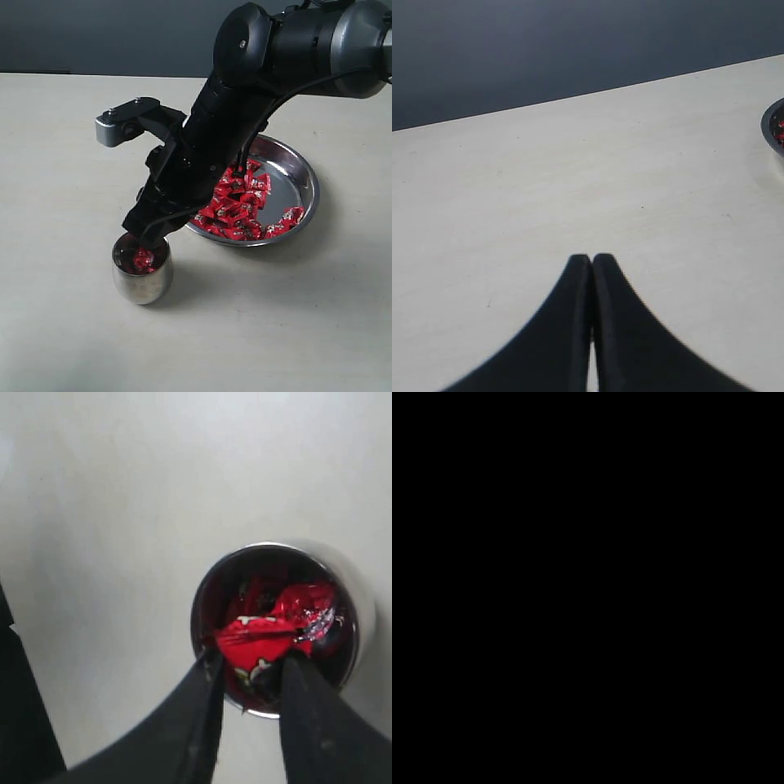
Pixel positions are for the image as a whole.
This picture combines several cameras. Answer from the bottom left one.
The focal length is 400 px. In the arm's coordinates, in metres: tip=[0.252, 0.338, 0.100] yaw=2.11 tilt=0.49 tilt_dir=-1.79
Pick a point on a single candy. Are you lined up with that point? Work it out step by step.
Single candy: pixel (257, 636)
Where the gripper would land: (254, 677)
Offset right in the image ≈ 0.000 m
Offset up in the image ≈ 0.013 m
Image right, in the arm's axes = (cos(yaw), sin(yaw)) = (cos(2.11), sin(2.11)) = (-0.513, 0.858)
Image up, in the arm's axes = (-sin(yaw), cos(yaw)) = (-0.858, -0.513)
Move = offset right × image right + offset up × image up = 0.000 × (-0.513, 0.858) + 0.013 × (-0.858, -0.513) = (-0.011, -0.007) m
Target = tip + move = (0.252, 0.338) + (-0.011, -0.007) = (0.241, 0.331) m
Length of the move = √((-0.011)² + (-0.007)²) = 0.013 m
Lined up (within 0.02 m)? 0.013 < 0.02, so yes
